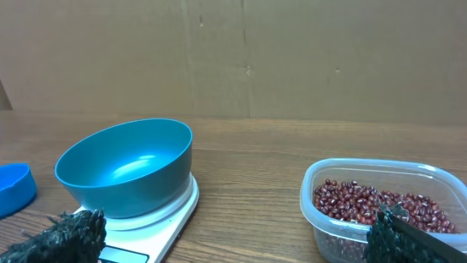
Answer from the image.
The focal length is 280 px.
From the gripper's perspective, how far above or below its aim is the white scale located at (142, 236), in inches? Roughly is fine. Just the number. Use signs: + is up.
-7
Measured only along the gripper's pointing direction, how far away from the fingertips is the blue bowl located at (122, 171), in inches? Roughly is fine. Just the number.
11
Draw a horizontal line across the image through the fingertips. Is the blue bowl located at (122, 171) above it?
yes
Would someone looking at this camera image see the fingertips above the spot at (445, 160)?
no
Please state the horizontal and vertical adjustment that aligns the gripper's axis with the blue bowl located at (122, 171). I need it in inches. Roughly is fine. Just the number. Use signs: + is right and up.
(-7, -6)
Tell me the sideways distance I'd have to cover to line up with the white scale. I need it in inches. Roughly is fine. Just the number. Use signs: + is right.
-5
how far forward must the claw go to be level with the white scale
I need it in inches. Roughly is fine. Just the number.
6
